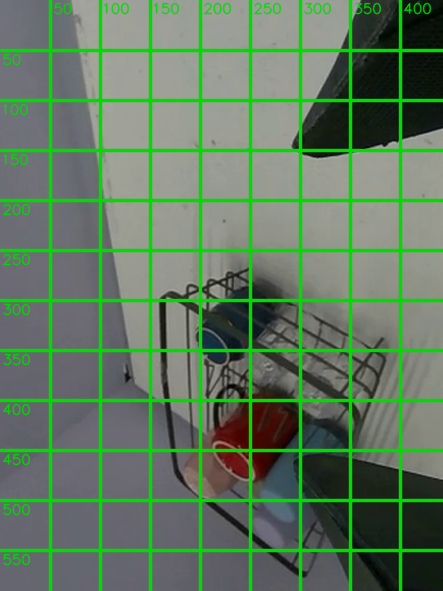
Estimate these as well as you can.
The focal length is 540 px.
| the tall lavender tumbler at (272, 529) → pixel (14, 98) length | 24 inches |
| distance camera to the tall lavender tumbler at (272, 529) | 26 inches |
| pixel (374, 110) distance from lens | 5 inches |
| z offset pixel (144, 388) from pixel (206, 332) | 18 inches |
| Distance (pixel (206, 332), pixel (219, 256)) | 5 inches |
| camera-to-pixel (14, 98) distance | 25 inches |
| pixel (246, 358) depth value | 29 inches |
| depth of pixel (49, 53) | 26 inches |
